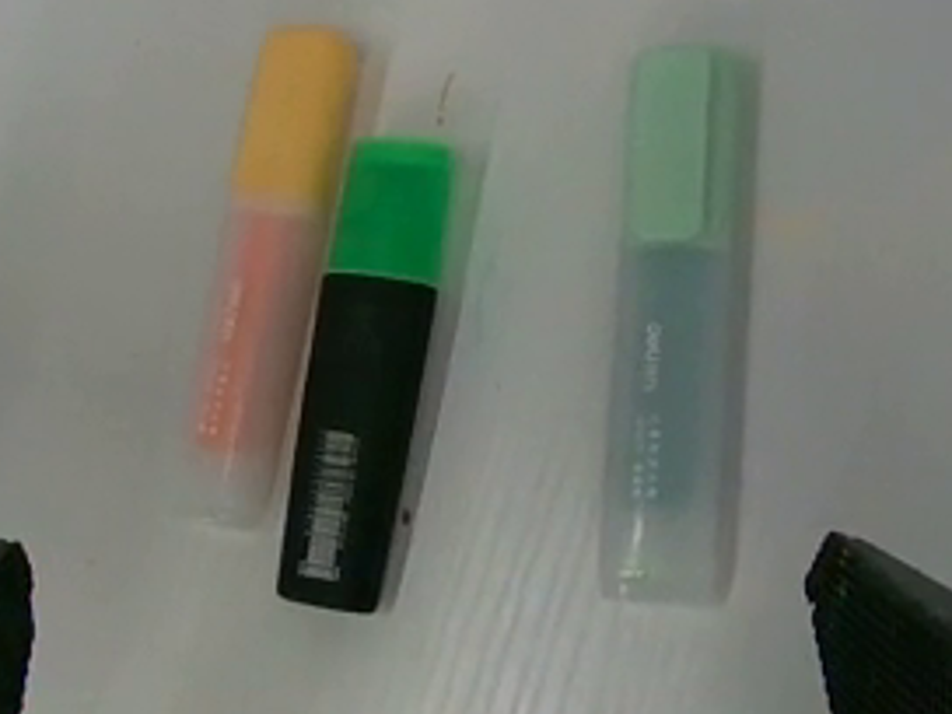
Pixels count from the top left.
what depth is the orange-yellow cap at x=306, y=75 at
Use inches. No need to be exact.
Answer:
About 12 in.
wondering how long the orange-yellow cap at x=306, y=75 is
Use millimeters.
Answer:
About 42 mm.
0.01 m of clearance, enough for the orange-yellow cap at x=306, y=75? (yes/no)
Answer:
No.
